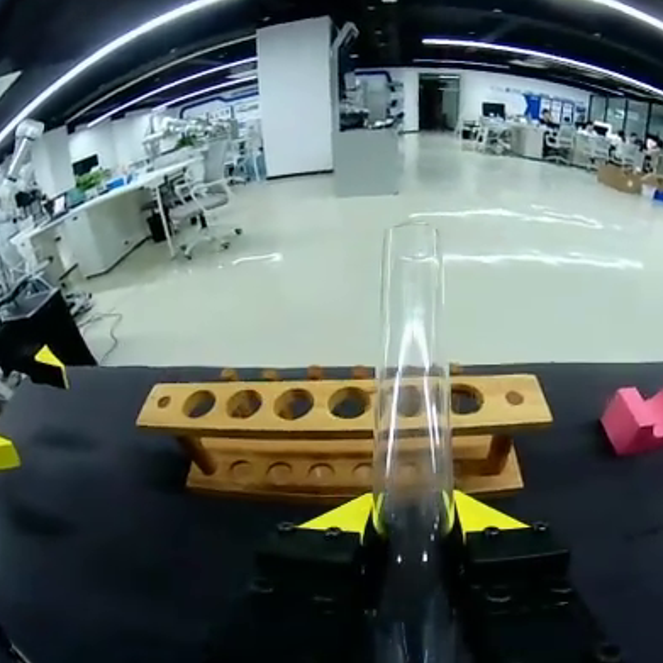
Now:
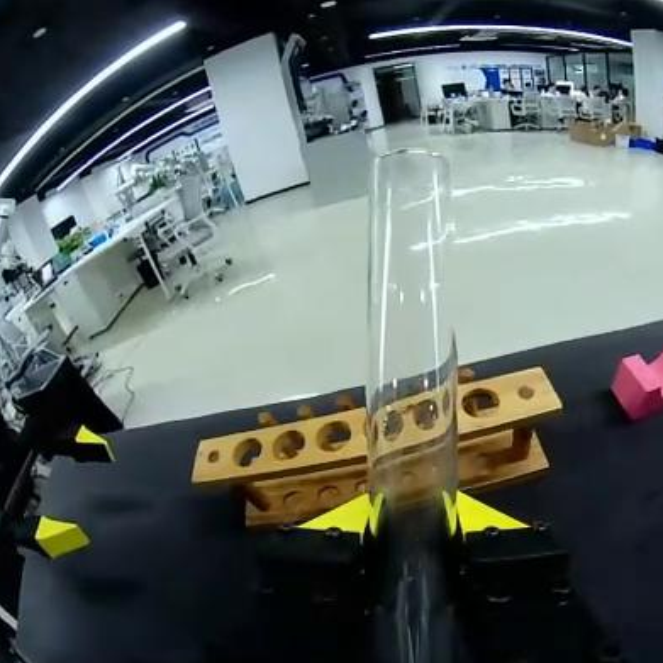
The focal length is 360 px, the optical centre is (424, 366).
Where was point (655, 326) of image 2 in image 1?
[654, 366]
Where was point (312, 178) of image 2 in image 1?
[337, 168]
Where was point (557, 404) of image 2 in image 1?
[546, 416]
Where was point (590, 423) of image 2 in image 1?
[575, 448]
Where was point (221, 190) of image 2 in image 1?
[245, 161]
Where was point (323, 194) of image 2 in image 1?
[345, 185]
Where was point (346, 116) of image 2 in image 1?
[383, 113]
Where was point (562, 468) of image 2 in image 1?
[538, 490]
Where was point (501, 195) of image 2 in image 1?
[518, 221]
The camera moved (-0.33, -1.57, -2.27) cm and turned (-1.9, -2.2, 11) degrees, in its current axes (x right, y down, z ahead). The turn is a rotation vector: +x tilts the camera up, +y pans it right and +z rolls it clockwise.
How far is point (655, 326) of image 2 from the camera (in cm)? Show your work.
In image 1: (654, 366)
Lens distortion: too large to triangulate
Depth ≈ 35.6 cm
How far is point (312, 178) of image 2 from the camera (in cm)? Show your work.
In image 1: (337, 168)
Lens distortion: too large to triangulate
Depth ≈ 319.5 cm
